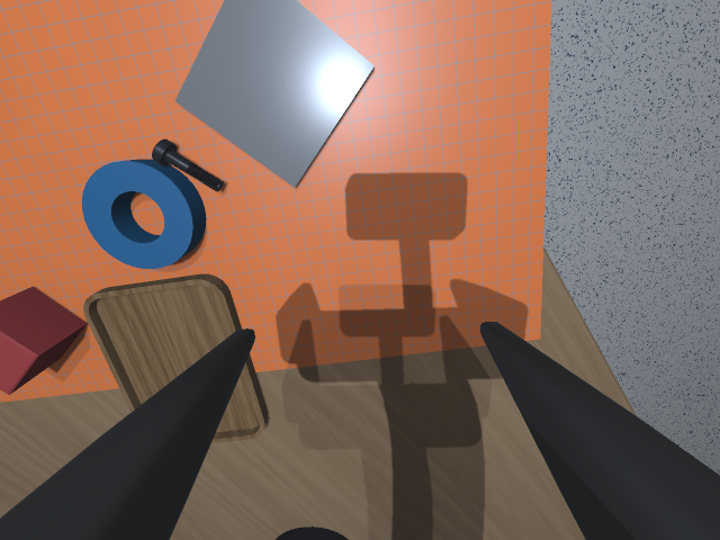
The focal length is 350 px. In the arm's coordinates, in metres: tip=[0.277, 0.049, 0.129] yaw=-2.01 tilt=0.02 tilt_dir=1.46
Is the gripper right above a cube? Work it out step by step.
Cube: pixel (33, 336)
Going straight down, the gripper lands at: (366, 246)
Gap right in the picture ≈ -0.218 m
Gap up in the picture ≈ -0.043 m
Picture right, in the arm's axes = (cos(yaw), sin(yaw)) = (cos(-2.01), sin(-2.01)) = (-0.425, -0.905)
Picture up, in the arm's axes = (-sin(yaw), cos(yaw)) = (0.905, -0.425)
Move = gap right · picture right + gap up · picture up = -0.218 · (-0.425, -0.905) + (-0.043) · (0.905, -0.425) = (0.054, 0.216) m
Target = tip + move = (0.277, 0.049) + (0.054, 0.216) = (0.331, 0.265) m
Length of the move = √(0.054² + 0.216²) = 0.223 m
Lined up (within 0.02 m)? 0.223 ≥ 0.02, so no
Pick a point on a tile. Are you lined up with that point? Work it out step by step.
Tile: pixel (273, 82)
Going straight down, the gripper lands at: (366, 246)
Gap right in the picture ≈ -0.049 m
Gap up in the picture ≈ 0.101 m
Picture right, in the arm's axes = (cos(yaw), sin(yaw)) = (cos(-2.01), sin(-2.01)) = (-0.425, -0.905)
Picture up, in the arm's axes = (-sin(yaw), cos(yaw)) = (0.905, -0.425)
Move = gap right · picture right + gap up · picture up = -0.049 · (-0.425, -0.905) + 0.101 · (0.905, -0.425) = (0.112, 0.001) m
Target = tip + move = (0.277, 0.049) + (0.112, 0.001) = (0.389, 0.050) m
Length of the move = √(0.112² + 0.001²) = 0.112 m
Lined up (within 0.02 m)? 0.112 ≥ 0.02, so no
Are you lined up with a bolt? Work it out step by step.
Bolt: pixel (171, 155)
Going straight down, the gripper lands at: (366, 246)
Gap right in the picture ≈ -0.114 m
Gap up in the picture ≈ 0.064 m
Picture right, in the arm's axes = (cos(yaw), sin(yaw)) = (cos(-2.01), sin(-2.01)) = (-0.425, -0.905)
Picture up, in the arm's axes = (-sin(yaw), cos(yaw)) = (0.905, -0.425)
Move = gap right · picture right + gap up · picture up = -0.114 · (-0.425, -0.905) + 0.064 · (0.905, -0.425) = (0.106, 0.076) m
Target = tip + move = (0.277, 0.049) + (0.106, 0.076) = (0.383, 0.125) m
Length of the move = √(0.106² + 0.076²) = 0.130 m
Lined up (within 0.02 m)? 0.130 ≥ 0.02, so no
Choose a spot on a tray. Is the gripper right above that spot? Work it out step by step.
Tray: pixel (171, 340)
Going straight down, the gripper lands at: (366, 246)
Gap right in the picture ≈ -0.149 m
Gap up in the picture ≈ -0.067 m
Picture right, in the arm's axes = (cos(yaw), sin(yaw)) = (cos(-2.01), sin(-2.01)) = (-0.425, -0.905)
Picture up, in the arm's axes = (-sin(yaw), cos(yaw)) = (0.905, -0.425)
Move = gap right · picture right + gap up · picture up = -0.149 · (-0.425, -0.905) + (-0.067) · (0.905, -0.425) = (0.003, 0.163) m
Target = tip + move = (0.277, 0.049) + (0.003, 0.163) = (0.280, 0.212) m
Length of the move = √(0.003² + 0.163²) = 0.163 m
Lined up (within 0.02 m)? 0.163 ≥ 0.02, so no
